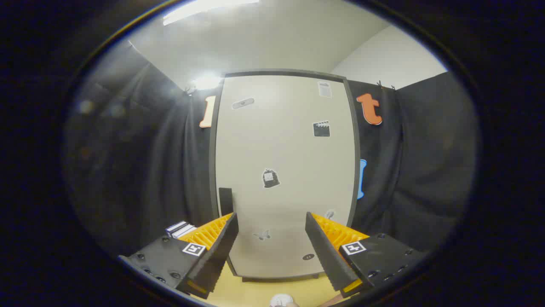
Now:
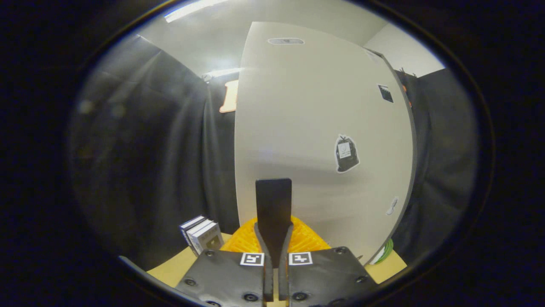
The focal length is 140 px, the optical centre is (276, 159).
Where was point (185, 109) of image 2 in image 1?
[169, 122]
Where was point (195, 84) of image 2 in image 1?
[178, 97]
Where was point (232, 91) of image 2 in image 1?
[211, 108]
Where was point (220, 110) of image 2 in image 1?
[200, 124]
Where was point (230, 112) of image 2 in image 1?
[208, 128]
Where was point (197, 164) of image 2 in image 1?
[179, 173]
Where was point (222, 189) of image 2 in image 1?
[200, 197]
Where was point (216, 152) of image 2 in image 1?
[195, 164]
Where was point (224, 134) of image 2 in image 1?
[202, 148]
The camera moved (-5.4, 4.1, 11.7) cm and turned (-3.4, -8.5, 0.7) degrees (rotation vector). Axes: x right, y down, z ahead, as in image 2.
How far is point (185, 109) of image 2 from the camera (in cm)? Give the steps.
In image 1: (169, 122)
Lens distortion: too large to triangulate
Depth ≈ 77.4 cm
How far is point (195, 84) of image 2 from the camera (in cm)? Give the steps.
In image 1: (178, 97)
Lens distortion: too large to triangulate
Depth ≈ 82.1 cm
